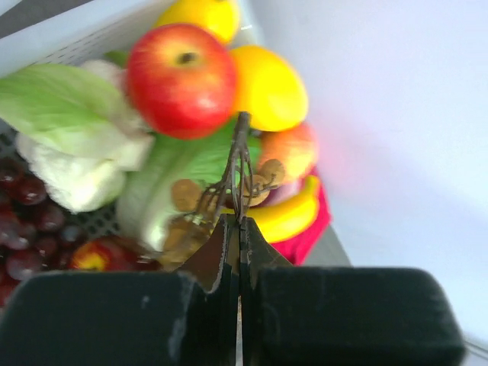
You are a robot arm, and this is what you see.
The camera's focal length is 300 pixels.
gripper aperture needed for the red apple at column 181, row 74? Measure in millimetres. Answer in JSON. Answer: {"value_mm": 71}
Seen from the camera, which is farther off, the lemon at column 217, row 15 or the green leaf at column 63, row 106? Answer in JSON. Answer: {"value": "lemon"}
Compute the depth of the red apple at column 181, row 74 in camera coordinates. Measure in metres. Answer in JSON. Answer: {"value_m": 0.184}
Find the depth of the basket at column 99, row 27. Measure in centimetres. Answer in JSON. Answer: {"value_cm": 18.5}
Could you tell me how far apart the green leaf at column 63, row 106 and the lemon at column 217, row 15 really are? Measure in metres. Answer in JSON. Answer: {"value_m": 0.139}
